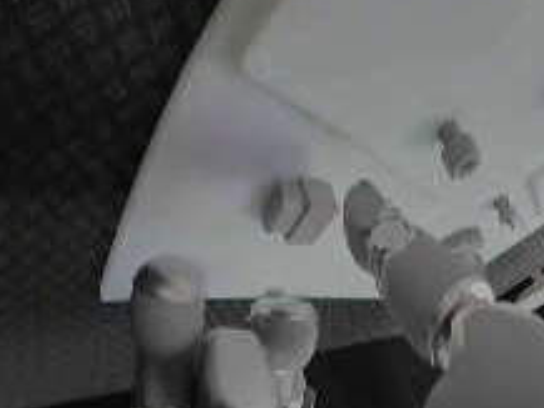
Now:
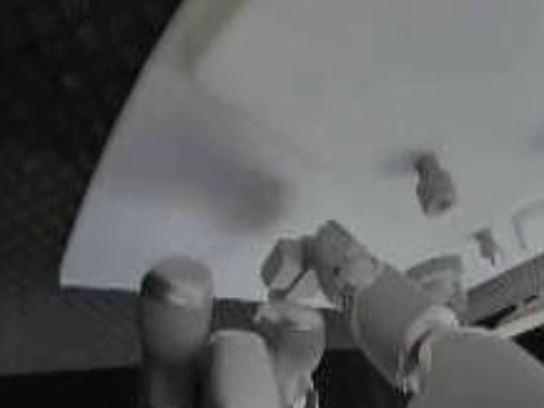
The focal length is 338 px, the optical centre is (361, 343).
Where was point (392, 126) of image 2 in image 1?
[418, 96]
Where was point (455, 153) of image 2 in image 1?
[474, 115]
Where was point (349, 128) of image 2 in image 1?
[381, 102]
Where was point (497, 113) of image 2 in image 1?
[510, 73]
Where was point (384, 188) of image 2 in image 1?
[411, 158]
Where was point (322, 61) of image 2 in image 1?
[357, 40]
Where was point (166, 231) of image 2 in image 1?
[206, 229]
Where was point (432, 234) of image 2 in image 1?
[454, 201]
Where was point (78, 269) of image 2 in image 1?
[120, 281]
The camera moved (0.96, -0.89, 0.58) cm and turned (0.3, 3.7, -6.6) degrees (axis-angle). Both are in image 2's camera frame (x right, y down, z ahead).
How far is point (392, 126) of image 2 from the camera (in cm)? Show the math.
Same point in image 1: (418, 96)
Lens distortion: too large to triangulate
Depth by eye ≈ 8.8 cm
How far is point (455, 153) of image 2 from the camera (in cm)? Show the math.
Same point in image 1: (474, 115)
Lens distortion: too large to triangulate
Depth by eye ≈ 10.9 cm
